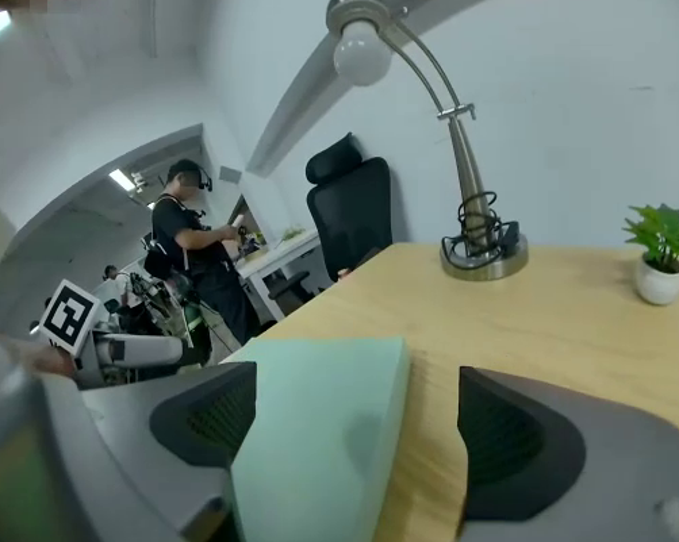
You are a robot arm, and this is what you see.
(1) which is nearer, the point at (429, 231) or the point at (355, 358)
Solution: The point at (355, 358).
(2) Am I right that the point at (394, 333) is closer to the camera than the point at (521, 139), or not? Answer yes or no.
Solution: Yes.
(3) Which has more distance from the camera: the point at (475, 321) or the point at (250, 93)?
Solution: The point at (250, 93).
(4) Give the 3D distance separating the point at (250, 93) and the point at (475, 321). Report lengths in centimetres. A rough figure will do.
Solution: Around 158 centimetres.
